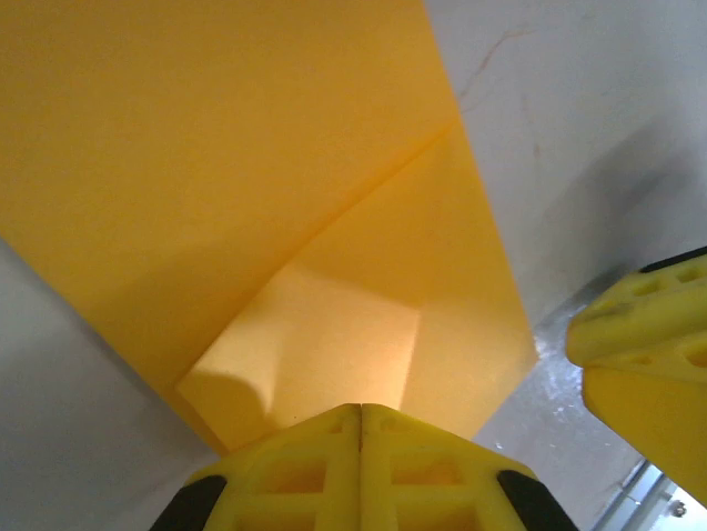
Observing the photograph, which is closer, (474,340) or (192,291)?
(192,291)

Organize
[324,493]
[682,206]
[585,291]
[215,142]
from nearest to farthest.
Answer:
1. [324,493]
2. [215,142]
3. [585,291]
4. [682,206]

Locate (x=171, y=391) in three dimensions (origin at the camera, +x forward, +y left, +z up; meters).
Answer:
(0.089, 0.037, -0.026)

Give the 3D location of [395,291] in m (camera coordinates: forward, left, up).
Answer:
(0.117, -0.011, -0.007)

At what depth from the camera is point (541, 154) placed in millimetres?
139

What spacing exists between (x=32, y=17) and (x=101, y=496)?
8.6 centimetres

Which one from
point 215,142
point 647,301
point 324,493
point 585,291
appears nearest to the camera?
point 324,493

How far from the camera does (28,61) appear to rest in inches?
2.63

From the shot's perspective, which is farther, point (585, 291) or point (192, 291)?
point (585, 291)

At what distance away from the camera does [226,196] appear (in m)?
0.088

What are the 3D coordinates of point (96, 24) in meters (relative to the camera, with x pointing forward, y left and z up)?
(0.071, 0.042, 0.039)

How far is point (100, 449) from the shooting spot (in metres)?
0.084

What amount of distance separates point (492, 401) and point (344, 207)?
9.2cm

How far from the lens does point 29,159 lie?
0.227 ft

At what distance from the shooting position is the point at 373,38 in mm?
98

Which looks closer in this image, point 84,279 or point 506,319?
point 84,279

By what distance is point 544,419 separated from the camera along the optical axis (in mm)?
173

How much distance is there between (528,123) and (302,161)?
0.255 feet

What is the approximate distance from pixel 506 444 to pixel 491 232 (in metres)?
0.084

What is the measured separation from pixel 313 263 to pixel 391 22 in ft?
0.191

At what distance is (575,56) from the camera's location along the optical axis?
13.8 centimetres

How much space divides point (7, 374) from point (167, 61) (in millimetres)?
61

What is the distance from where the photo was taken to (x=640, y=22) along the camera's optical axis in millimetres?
154
